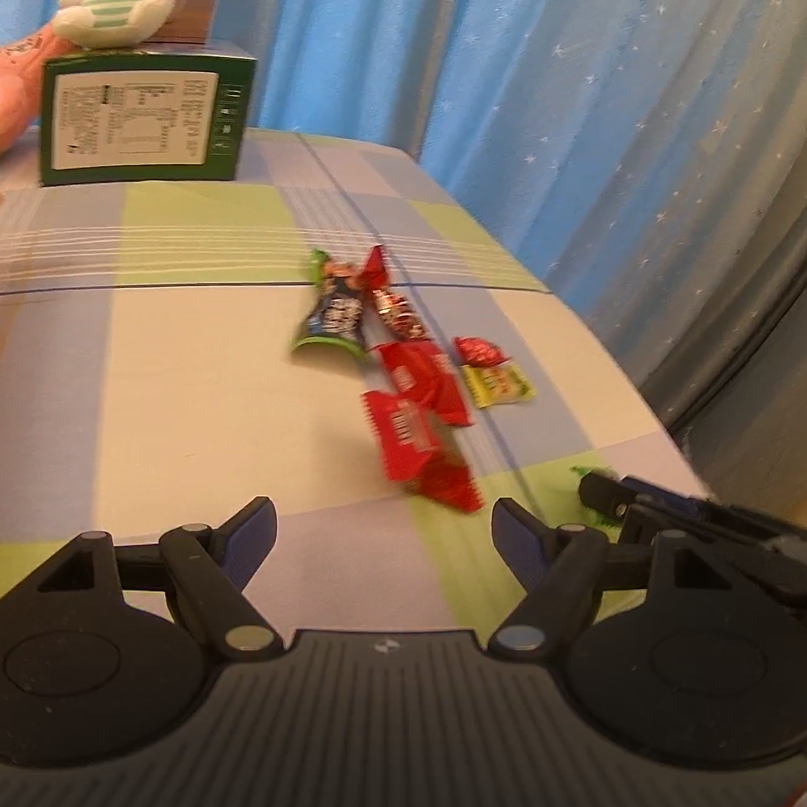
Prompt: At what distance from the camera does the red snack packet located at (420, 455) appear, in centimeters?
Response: The depth is 19.3 cm.

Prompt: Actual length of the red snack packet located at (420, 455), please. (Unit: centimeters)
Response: Approximately 6.2 cm.

